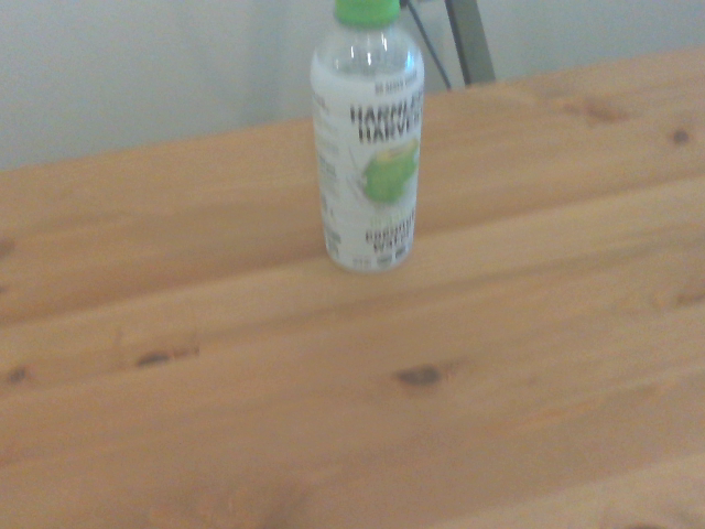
**Judging from the image, how far is the bottle located at 367,144 from the spot at pixel 672,324, in m?**
0.211 metres

**How far from the camera would you say the bottle located at 367,144 is, in m?**
0.361 metres

**The spot at pixel 367,256 is how far from the camera, in m?**
0.424 metres

**Tell me the distance from the viewpoint to the spot at pixel 672,324. In m, please.**
0.399 metres

**Camera-to-spot at pixel 49,511 range, in m?**
0.341 metres

**how much further back is the spot at pixel 603,196 compared to the spot at pixel 702,332
In m, please.**
0.074 metres

**What distance separates the spot at pixel 640,63 from the camera, in m?**
0.585 metres

**i need the depth for the spot at pixel 79,482
In m, please.**
0.352 metres

